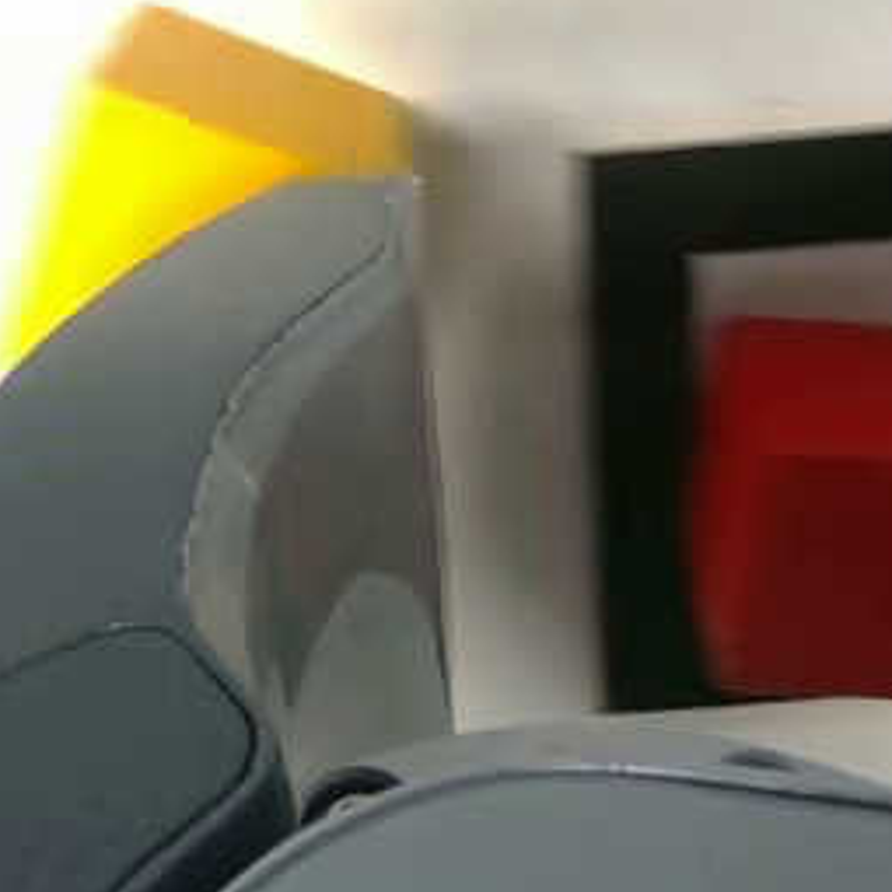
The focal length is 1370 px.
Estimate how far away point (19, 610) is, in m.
0.077
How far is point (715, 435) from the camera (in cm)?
20.8
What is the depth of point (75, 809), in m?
0.066
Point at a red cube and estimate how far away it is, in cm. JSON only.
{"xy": [876, 473], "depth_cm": 18.0}
